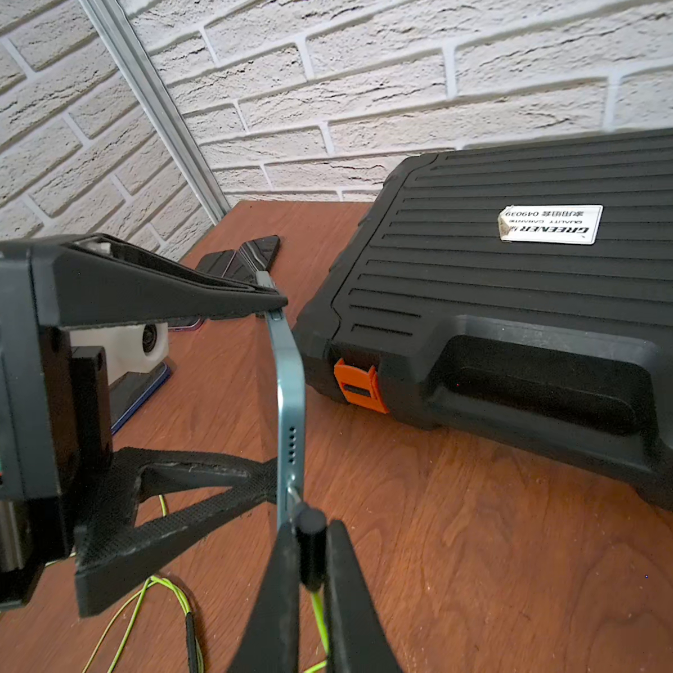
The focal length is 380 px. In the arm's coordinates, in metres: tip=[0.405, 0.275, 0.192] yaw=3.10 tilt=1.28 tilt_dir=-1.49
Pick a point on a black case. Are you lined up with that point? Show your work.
Black case: pixel (665, 355)
Going straight down, the gripper lands at: (317, 545)
Offset right in the image ≈ 0.147 m
Offset up in the image ≈ 0.095 m
Image right, in the arm's axes = (cos(yaw), sin(yaw)) = (cos(3.10), sin(3.10)) = (-0.999, 0.042)
Image up, in the arm's axes = (-sin(yaw), cos(yaw)) = (-0.042, -0.999)
Move = offset right · image right + offset up · image up = 0.147 · (-0.999, 0.042) + 0.095 · (-0.042, -0.999) = (-0.151, -0.089) m
Target = tip + move = (0.405, 0.275) + (-0.151, -0.089) = (0.254, 0.186) m
Length of the move = √((-0.151)² + (-0.089)²) = 0.175 m
Lined up (within 0.02 m)? 0.175 ≥ 0.02, so no
